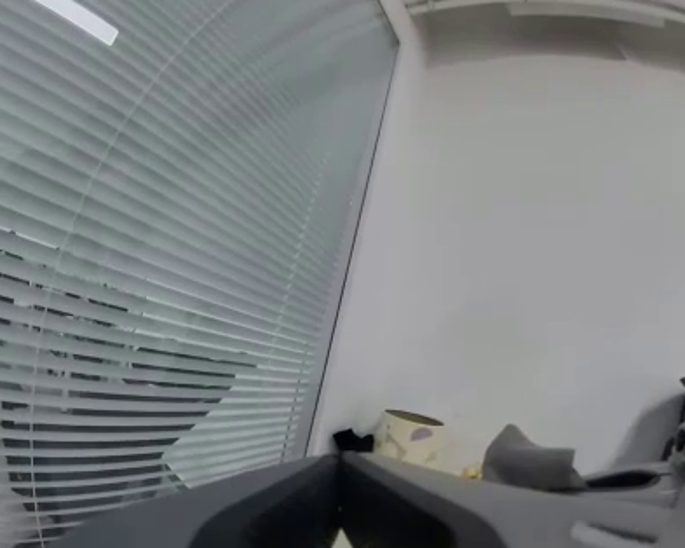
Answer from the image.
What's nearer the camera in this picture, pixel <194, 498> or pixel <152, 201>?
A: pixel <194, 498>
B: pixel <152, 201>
A: pixel <194, 498>
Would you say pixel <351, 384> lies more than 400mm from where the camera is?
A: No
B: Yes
B: Yes
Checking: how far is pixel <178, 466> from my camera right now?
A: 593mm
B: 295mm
B: 295mm
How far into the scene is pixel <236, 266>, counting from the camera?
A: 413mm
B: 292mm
A: 413mm
